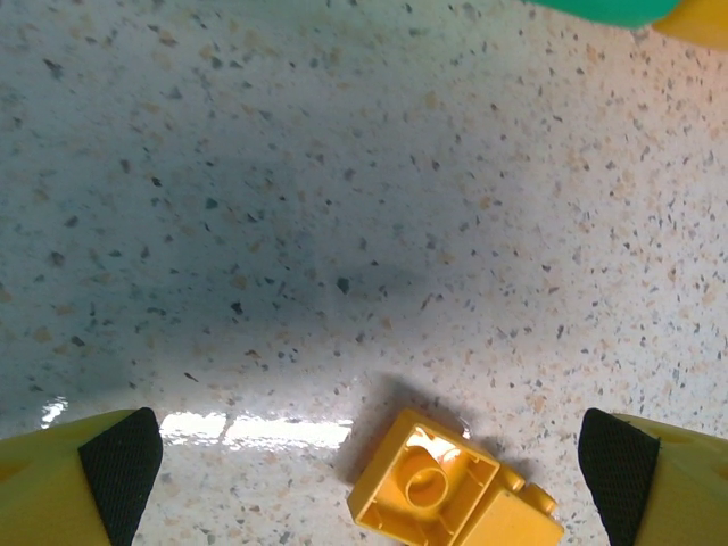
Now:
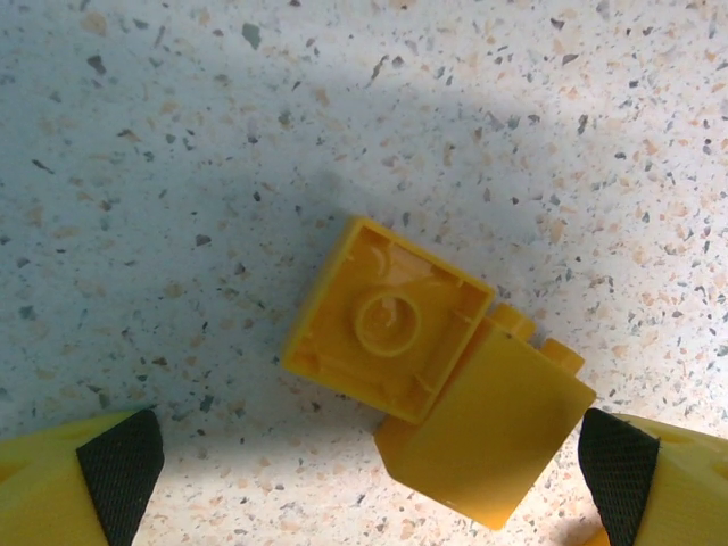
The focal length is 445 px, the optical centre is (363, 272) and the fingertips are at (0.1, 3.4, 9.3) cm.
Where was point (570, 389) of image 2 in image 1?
[546, 527]
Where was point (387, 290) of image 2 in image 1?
[427, 466]
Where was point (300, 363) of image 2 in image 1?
[366, 521]
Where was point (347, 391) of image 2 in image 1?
[395, 537]
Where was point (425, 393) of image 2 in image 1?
[448, 535]
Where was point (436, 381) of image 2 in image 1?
[456, 527]
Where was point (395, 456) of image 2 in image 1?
out of view
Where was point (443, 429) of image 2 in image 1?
out of view
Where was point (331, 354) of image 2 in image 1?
[387, 513]
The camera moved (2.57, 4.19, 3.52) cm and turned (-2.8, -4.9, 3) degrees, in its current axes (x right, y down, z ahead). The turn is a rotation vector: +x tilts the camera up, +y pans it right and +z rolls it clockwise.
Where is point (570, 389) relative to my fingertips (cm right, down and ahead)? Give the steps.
Same point in image 1: (546, 527)
Lens distortion: small
With the camera's turn undone = (546, 527) rotated by (2.8, 4.9, -3) degrees = (600, 498)
Disparity in y = 498 - 389 = 109 px
Pixels from centre = 498 - 272 = 226 px
Depth = (focal length * move down - pixels from centre * move ahead) / disparity = (445 * 4.19 - 226 * 3.52) / 109 = (1864.55 - 795.52) / 109 = 1069.03 / 109 = 9.8 cm
Right of the camera = (x - centre x) * depth / focal length = (570 - 363) * 9.8 / 445 = 4.6 cm
Down from the camera = (y - centre y) * depth / focal length = (389 - 272) * 9.8 / 445 = 2.6 cm
From the fingertips = (right, down, depth) - fingertips = (4.6, 2.6, 9.8) - (0.1, 3.4, 9.3) = (4.5, -0.8, 0.5) cm
Would the fingertips close on that exact spot? maybe
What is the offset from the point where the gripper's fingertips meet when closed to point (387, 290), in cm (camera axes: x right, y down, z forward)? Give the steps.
Same point in image 1: (427, 466)
Lens distortion: small
With the camera's turn undone = (427, 466) rotated by (2.8, 4.9, -3) degrees = (474, 439)
Disparity in y = 439 - 290 = 149 px
Pixels from centre = 439 - 272 = 167 px
Depth = (focal length * move down - pixels from centre * move ahead) / disparity = (445 * 4.19 - 167 * 3.52) / 149 = (1864.55 - 587.84) / 149 = 1276.71 / 149 = 8.6 cm
Right of the camera = (x - centre x) * depth / focal length = (387 - 363) * 8.6 / 445 = 0.5 cm
Down from the camera = (y - centre y) * depth / focal length = (290 - 272) * 8.6 / 445 = 0.3 cm
From the fingertips = (right, down, depth) - fingertips = (0.5, 0.3, 8.6) - (0.1, 3.4, 9.3) = (0.4, -3.1, -0.7) cm
Would the fingertips close on that exact spot? no
